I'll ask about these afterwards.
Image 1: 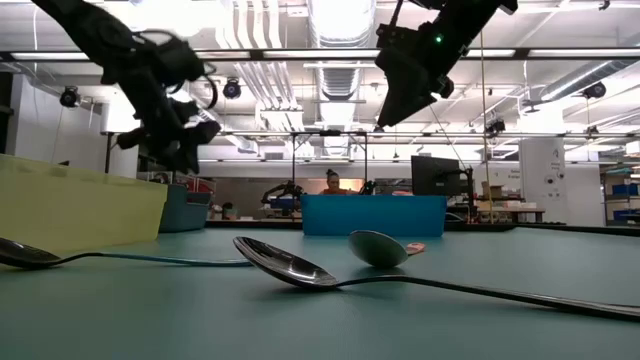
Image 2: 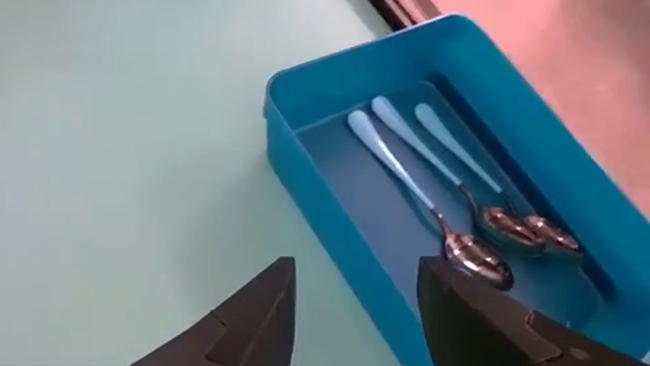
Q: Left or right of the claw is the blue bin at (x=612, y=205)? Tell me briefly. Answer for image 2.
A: Easy: right.
